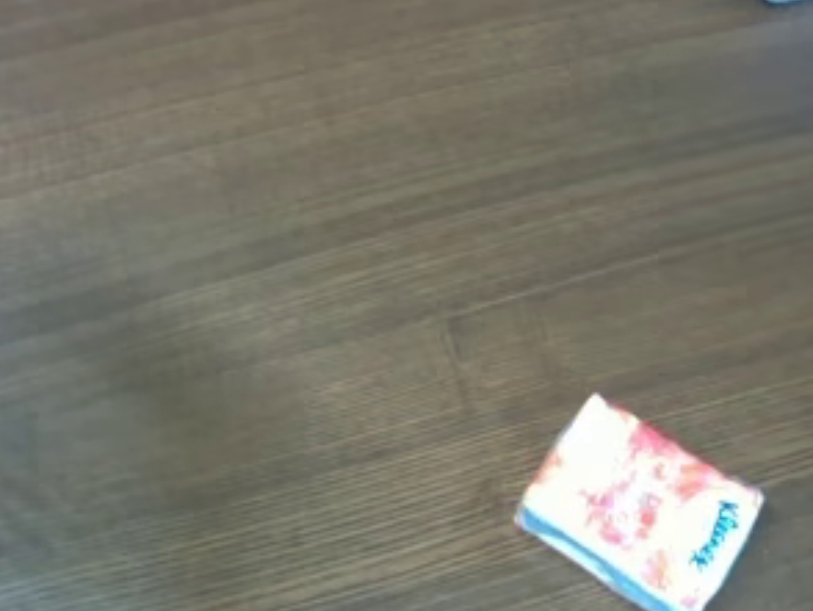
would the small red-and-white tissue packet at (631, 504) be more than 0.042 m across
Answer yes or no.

yes

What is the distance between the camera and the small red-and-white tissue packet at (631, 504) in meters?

0.316

